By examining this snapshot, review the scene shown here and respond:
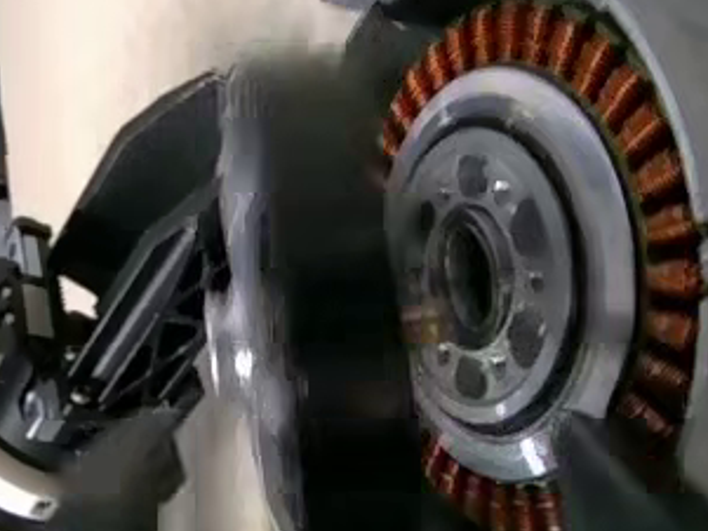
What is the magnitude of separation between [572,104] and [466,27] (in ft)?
0.09

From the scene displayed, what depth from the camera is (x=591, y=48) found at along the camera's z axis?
4.23 inches

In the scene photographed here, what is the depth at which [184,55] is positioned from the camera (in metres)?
0.29

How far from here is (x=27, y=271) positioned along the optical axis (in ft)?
0.74

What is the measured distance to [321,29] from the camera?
8.51 inches

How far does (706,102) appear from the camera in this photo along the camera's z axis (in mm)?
99

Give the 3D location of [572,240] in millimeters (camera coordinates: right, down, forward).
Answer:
(25, -3, 112)

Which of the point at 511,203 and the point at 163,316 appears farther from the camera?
the point at 163,316

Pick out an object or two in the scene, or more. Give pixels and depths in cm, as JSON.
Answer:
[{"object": "rotor", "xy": [321, 379], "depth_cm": 10.4}, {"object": "housing", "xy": [622, 257], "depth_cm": 10.5}]

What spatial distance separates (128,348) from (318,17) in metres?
0.09

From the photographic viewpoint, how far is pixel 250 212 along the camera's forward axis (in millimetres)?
112

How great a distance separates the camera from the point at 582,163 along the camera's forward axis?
110 millimetres

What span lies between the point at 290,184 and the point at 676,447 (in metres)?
0.05

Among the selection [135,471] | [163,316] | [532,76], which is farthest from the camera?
[163,316]

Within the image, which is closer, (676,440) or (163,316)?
(676,440)

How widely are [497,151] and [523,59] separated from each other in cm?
1.2

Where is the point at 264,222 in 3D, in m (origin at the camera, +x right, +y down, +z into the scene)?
(-0.010, -0.005, 0.108)

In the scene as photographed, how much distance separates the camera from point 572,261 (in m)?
0.11
